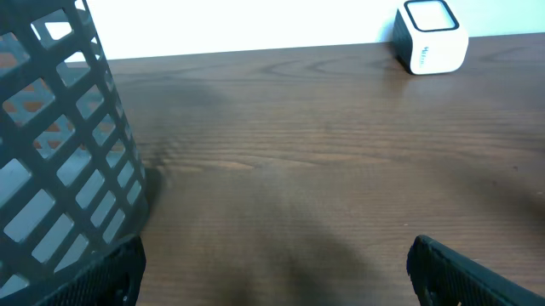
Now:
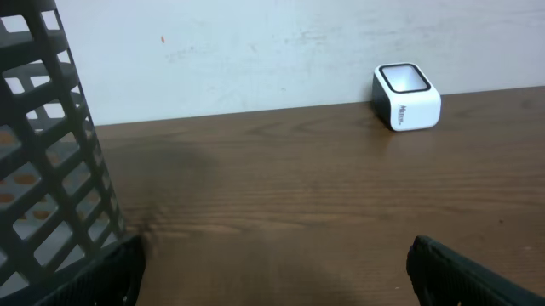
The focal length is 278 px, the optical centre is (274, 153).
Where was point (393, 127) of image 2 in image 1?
[413, 71]
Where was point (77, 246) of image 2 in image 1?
[97, 171]
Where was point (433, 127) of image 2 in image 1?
[455, 72]
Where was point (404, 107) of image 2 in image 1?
[426, 48]
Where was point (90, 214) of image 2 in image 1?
[106, 141]
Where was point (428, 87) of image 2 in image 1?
[457, 26]
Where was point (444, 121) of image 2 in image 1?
[468, 66]
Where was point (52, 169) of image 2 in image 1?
[64, 88]
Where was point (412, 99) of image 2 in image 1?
[437, 40]
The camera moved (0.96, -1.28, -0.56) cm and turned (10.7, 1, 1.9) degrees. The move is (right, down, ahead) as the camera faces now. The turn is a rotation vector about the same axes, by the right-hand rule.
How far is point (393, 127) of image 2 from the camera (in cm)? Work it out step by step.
In image 1: (413, 71)
Lens distortion: small
Corrected for the turn = (413, 71) rotated by (-10.7, -1, -1.9) degrees = (400, 121)
Shift in x = 400 - 393 = 7 px, too small to triangulate
Depth by eye ≈ 47.0 cm
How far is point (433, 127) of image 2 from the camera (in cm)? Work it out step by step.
In image 1: (455, 72)
Lens distortion: small
Corrected for the turn = (455, 72) rotated by (-10.7, -1, -1.9) degrees = (440, 121)
Shift in x = 440 - 433 = 7 px, too small to triangulate
Depth by eye ≈ 47.7 cm
